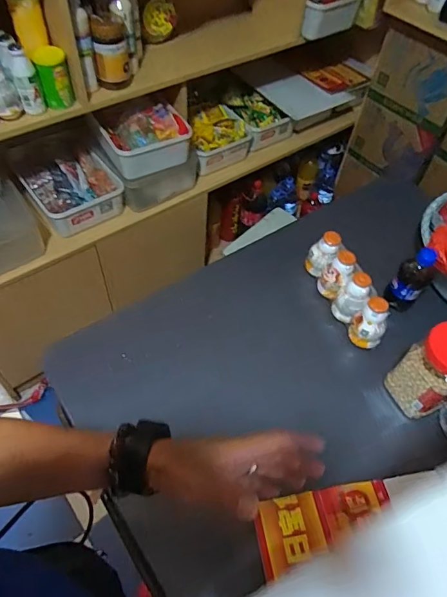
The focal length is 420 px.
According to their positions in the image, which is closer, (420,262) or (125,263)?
(420,262)

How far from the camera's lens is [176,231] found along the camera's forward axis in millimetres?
1377

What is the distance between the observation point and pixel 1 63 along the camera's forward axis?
915 mm

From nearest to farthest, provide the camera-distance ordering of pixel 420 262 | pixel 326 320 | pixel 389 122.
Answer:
pixel 420 262 → pixel 326 320 → pixel 389 122

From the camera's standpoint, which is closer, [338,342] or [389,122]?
[338,342]

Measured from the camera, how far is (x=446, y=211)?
88.8 centimetres

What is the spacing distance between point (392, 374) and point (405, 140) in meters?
1.066

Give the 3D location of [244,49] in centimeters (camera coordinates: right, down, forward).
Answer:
(6.0, -71.2, 121.1)

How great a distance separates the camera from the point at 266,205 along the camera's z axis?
1630mm

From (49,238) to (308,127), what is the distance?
97.4 centimetres

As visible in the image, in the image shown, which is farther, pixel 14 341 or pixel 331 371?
pixel 14 341

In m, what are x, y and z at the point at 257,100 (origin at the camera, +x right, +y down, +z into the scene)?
(0.120, -0.688, 1.468)

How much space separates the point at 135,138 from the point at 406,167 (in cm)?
98.9

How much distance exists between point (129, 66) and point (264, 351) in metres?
0.761

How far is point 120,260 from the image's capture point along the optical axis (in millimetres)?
1329

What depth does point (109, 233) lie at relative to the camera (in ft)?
4.065

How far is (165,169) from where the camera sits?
46.28 inches

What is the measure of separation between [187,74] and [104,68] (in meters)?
0.218

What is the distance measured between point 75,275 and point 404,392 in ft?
2.974

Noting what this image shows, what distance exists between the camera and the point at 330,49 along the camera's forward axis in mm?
1423

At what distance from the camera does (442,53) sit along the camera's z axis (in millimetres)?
1218

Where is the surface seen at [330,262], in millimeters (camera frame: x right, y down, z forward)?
(212, -71, 835)

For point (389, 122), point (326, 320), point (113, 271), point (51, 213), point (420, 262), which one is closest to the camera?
point (420, 262)
